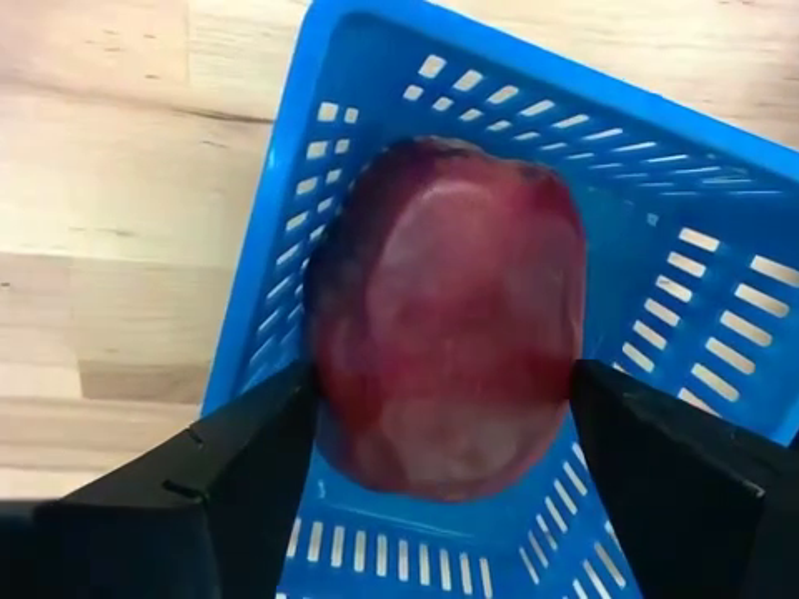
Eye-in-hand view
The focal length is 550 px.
Sighting down the gripper, is the blue basket seen at (726, 285) within 0.04 meters of that line? Yes or no?
Answer:
no
Compute the distance along the gripper's forward axis from the finger tips to the blue basket seen at (726, 285).
Answer:
Estimated 0.047 meters.
Determine the displacement, expressed in the gripper frame, that brings the fingertips to the red apple seen at (450, 316).
Answer:
To get to the red apple seen at (450, 316): 0.003 meters to the left, 0.020 meters up and 0.007 meters back.
